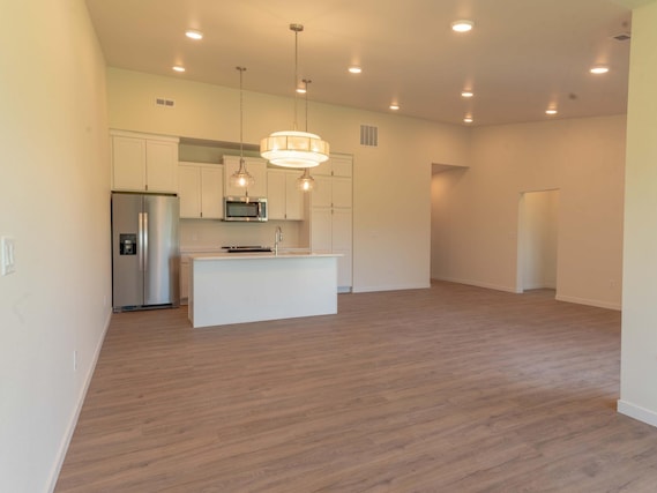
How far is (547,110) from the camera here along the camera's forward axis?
707 centimetres

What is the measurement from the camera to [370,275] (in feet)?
27.8

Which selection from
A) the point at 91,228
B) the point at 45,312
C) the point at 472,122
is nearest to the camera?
the point at 45,312

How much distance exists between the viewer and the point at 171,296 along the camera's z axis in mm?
6675

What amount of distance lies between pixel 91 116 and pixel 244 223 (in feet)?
12.7

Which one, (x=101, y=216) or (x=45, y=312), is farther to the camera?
(x=101, y=216)

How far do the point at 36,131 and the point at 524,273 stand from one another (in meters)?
8.94

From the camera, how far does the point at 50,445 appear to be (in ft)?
7.04

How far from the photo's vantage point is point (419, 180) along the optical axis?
8.85m

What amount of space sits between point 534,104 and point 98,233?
6.72 meters

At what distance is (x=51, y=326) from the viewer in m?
2.26

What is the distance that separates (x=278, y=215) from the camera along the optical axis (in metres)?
7.84

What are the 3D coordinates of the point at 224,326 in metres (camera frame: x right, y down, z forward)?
(-1.35, 1.04, 5.47)

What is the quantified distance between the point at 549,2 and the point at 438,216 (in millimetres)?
7071

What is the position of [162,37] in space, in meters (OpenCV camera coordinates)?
(-1.92, -2.42, 4.87)

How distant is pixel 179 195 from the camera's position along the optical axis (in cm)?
693

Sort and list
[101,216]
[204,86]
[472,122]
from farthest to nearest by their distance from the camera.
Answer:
[472,122], [204,86], [101,216]

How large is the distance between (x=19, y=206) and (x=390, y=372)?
303 cm

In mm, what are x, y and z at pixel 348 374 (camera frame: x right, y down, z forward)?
(179, 1148, 3715)

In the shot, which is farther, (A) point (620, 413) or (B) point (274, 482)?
(A) point (620, 413)

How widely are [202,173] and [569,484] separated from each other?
21.7 feet

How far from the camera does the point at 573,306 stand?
7056 millimetres

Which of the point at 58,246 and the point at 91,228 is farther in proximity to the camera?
the point at 91,228
